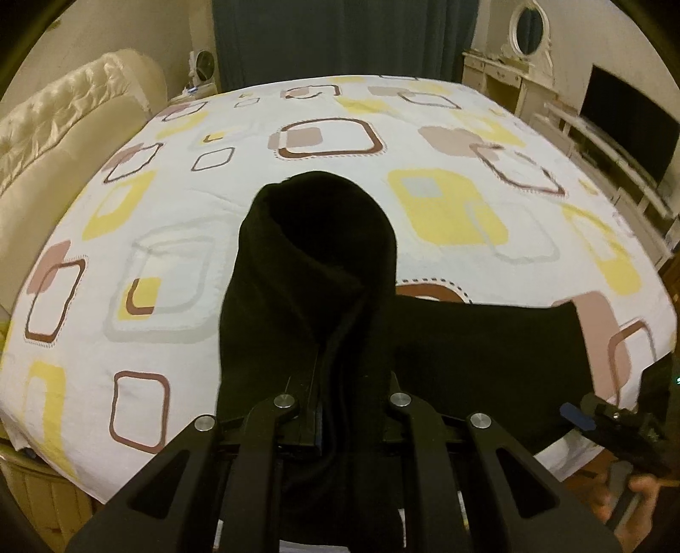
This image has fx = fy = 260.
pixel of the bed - (178, 212)
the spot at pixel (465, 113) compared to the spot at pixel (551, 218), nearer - The spot at pixel (551, 218).
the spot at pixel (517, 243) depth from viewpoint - 35.4 centimetres.
